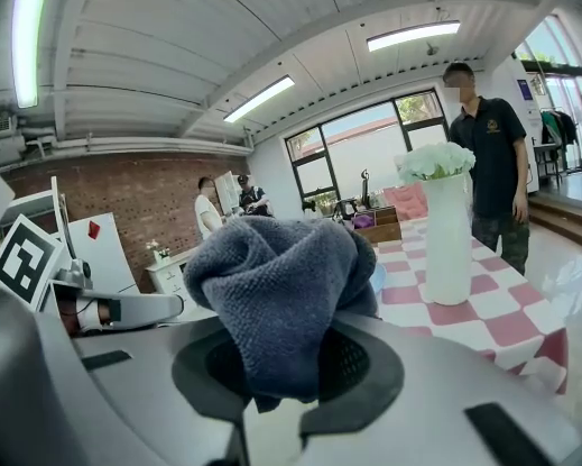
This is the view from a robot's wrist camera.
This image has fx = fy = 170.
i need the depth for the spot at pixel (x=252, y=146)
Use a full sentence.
The depth of the spot at pixel (x=252, y=146) is 379 cm.
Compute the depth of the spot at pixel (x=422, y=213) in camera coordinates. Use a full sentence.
Relative to the camera, the spot at pixel (x=422, y=213) sits at a depth of 190 cm.
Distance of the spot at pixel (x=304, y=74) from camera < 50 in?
Nope.
